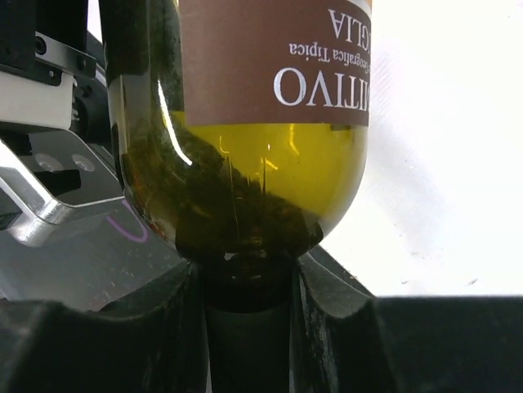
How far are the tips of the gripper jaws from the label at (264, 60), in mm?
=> I'd put it at 87 millimeters.
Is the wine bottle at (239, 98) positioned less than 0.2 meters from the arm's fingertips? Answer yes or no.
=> Yes.
